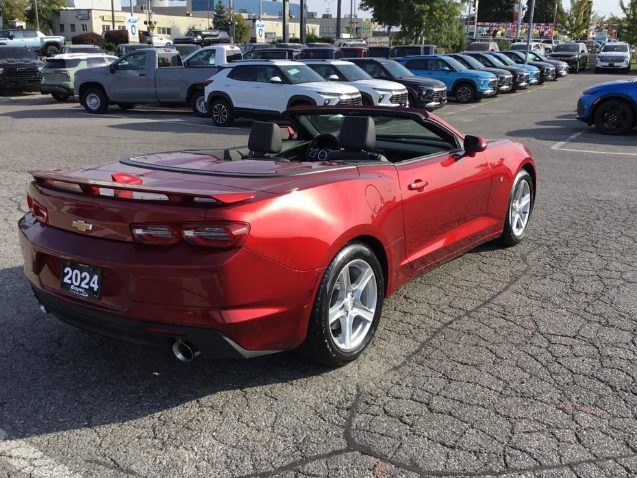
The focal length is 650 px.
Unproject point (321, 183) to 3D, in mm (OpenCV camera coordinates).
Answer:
(17, -296, 3500)

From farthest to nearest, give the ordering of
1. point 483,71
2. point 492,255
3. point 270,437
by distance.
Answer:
point 483,71 → point 492,255 → point 270,437

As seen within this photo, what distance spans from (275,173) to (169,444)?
1500 mm

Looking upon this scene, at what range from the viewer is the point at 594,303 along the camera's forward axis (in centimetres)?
472

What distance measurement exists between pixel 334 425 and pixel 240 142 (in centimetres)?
1085

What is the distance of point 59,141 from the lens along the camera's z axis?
13.1 m

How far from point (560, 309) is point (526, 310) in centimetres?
25

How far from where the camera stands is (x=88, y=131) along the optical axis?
48.9 feet

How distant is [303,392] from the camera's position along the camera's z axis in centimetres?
347

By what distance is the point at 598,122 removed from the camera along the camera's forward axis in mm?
14512

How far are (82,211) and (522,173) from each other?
4022mm

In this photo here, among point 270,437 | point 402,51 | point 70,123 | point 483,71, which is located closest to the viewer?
point 270,437

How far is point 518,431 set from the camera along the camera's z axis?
3.07 meters

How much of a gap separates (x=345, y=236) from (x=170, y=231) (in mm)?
940

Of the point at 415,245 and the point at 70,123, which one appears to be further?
the point at 70,123

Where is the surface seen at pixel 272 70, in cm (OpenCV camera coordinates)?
(-110, -406, 1573)

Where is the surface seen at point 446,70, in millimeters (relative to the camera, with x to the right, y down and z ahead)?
(4508, -5933, 22949)

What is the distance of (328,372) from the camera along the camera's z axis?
12.1 feet

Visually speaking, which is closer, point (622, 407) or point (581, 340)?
point (622, 407)

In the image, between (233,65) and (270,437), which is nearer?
(270,437)

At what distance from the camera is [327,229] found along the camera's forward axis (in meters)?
3.37

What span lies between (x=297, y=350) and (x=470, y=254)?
2.74m

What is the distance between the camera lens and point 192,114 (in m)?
19.2
